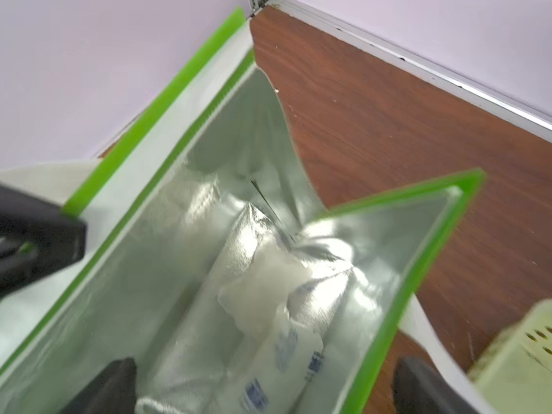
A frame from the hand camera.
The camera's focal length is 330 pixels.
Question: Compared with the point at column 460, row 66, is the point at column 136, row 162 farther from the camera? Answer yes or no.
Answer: no

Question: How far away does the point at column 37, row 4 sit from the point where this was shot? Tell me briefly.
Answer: 16.1 inches, roughly.

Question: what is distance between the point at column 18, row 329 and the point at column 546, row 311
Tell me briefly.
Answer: The distance is about 13.6 inches.

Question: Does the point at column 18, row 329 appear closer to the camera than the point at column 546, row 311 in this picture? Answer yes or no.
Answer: yes

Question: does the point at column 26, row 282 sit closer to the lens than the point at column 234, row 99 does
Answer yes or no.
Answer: yes

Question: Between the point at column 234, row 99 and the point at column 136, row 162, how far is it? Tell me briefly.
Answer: Around 2.4 inches.

